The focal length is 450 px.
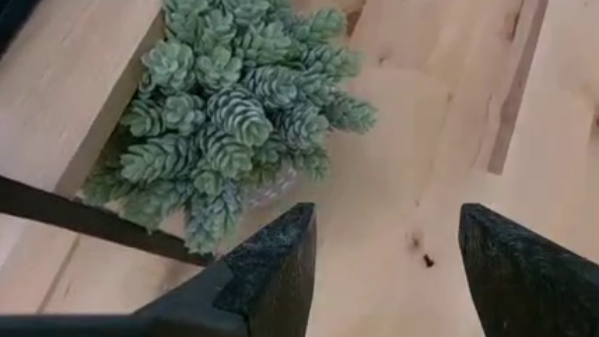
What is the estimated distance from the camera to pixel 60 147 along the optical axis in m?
0.180

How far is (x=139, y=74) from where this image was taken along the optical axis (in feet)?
0.631

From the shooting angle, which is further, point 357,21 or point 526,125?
point 357,21

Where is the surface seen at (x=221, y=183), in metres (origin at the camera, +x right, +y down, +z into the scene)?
(-0.033, 0.006, 0.202)

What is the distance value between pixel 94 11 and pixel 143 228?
9.6 centimetres

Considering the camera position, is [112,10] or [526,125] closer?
[112,10]

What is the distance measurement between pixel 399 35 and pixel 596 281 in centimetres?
29.0

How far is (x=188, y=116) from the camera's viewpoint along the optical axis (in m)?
0.188

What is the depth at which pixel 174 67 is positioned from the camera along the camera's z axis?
0.182m

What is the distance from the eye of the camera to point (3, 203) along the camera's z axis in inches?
6.07

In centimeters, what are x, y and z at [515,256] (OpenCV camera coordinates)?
(3.7, 1.5, 7.5)

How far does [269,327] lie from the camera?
68 millimetres

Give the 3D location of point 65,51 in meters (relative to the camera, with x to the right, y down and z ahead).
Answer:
(-0.096, -0.049, 0.197)

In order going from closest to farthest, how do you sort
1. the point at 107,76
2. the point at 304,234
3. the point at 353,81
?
the point at 304,234, the point at 107,76, the point at 353,81

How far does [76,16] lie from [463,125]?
8.97 inches

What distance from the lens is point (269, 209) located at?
30.9cm

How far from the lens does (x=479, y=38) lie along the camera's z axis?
311 mm

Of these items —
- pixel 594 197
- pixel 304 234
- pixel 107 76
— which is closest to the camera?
pixel 304 234

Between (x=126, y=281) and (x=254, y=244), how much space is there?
26.5 centimetres

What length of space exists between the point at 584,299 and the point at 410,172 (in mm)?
237

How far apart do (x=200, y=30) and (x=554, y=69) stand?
0.236 metres

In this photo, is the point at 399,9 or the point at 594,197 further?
the point at 399,9

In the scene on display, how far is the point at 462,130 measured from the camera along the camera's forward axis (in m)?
0.293
